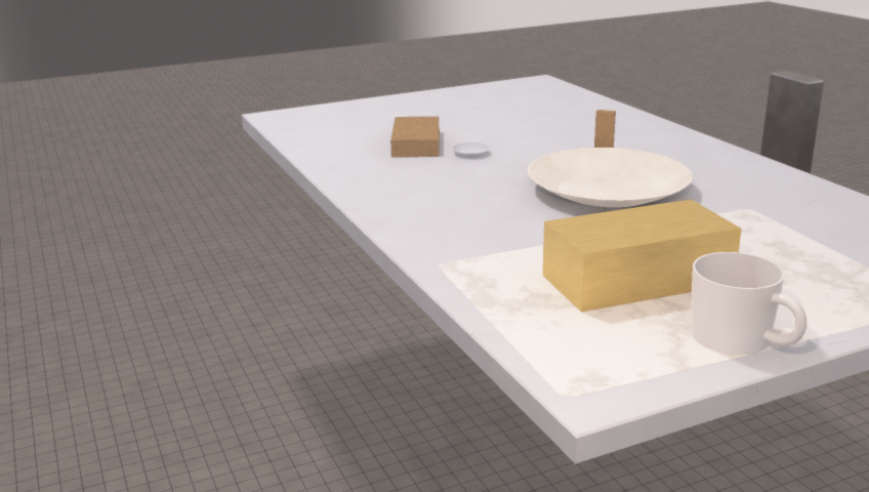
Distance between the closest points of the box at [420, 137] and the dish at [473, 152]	2 centimeters
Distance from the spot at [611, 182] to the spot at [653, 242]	37 centimeters
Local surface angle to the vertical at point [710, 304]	3 degrees
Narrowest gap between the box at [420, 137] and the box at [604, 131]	24 centimeters
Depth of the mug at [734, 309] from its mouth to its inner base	7 centimeters
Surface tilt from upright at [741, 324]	4 degrees
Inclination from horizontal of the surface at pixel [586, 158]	31 degrees
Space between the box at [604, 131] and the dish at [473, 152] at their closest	17 centimeters
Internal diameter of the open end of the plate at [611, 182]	22 centimeters
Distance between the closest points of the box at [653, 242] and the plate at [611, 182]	11 centimeters
